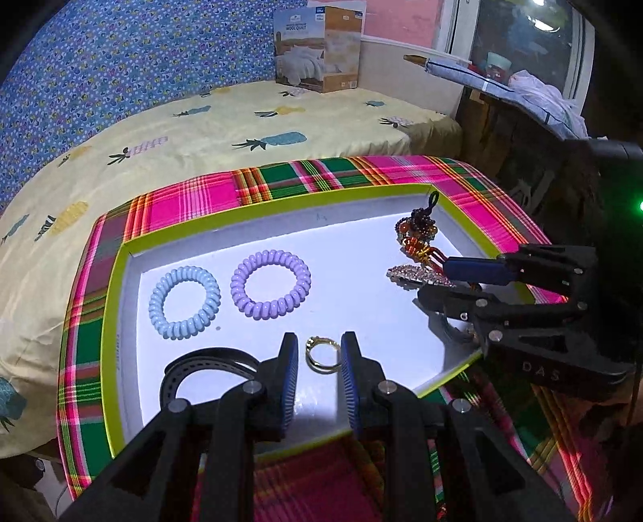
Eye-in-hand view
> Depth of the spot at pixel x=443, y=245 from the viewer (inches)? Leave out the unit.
8.1
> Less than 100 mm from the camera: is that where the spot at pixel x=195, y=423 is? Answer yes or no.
Yes
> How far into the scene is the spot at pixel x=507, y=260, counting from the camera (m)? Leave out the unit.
0.133
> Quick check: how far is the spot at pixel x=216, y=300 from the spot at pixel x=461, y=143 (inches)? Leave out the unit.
48.8
